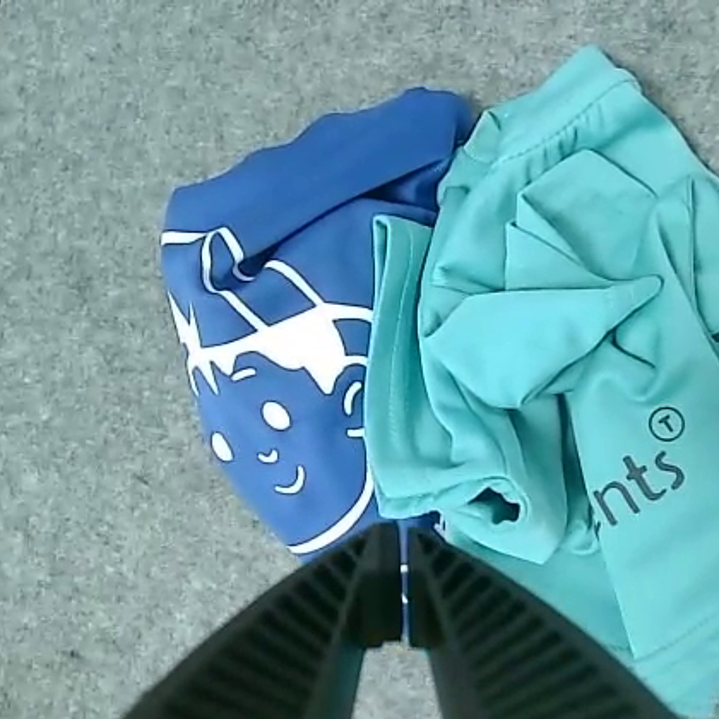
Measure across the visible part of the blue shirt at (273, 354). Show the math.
Physical size ≈ 15.2 cm
Opposite edges: (239, 493), (333, 113)
Size in the image = √((333 − 239)² + (493 − 113)²) = 391 px
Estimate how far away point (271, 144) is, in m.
0.339
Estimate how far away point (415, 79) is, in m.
0.327
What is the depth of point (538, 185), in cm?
27.1
